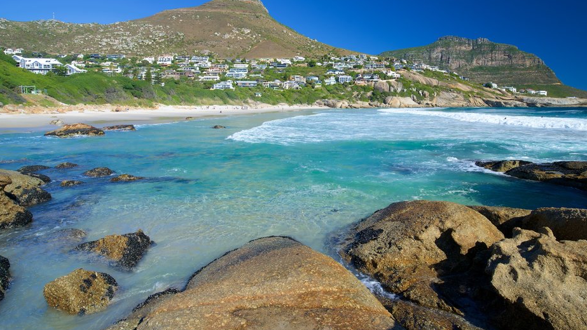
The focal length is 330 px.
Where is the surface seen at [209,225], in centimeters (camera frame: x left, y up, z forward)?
(188, -136, 740)

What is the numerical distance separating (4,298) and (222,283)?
10.7ft

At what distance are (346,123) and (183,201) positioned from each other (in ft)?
94.9

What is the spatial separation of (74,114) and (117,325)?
1599 inches

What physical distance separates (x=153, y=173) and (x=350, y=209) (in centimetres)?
803

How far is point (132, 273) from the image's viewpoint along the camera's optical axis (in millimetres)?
5421

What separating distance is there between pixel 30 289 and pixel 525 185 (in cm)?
1242

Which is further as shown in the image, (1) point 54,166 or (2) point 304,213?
(1) point 54,166

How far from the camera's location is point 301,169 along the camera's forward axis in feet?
43.2

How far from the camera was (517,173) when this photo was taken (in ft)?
36.5

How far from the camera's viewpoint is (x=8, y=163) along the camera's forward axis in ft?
45.8

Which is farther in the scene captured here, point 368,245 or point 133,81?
point 133,81

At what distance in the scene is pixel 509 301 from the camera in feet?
11.8

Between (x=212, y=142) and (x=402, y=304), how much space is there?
18.3m

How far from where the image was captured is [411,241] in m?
5.31

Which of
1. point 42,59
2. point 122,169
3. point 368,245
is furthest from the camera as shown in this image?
point 42,59

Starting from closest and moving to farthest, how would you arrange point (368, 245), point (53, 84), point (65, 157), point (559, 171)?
1. point (368, 245)
2. point (559, 171)
3. point (65, 157)
4. point (53, 84)

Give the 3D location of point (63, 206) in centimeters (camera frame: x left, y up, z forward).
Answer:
(601, -110, 871)

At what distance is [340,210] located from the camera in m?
8.32

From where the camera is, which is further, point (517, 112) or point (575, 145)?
point (517, 112)

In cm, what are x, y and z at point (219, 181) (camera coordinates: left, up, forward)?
(257, -57, 1141)

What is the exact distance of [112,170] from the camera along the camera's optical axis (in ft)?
42.3

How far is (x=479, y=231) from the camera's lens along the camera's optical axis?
5.28m
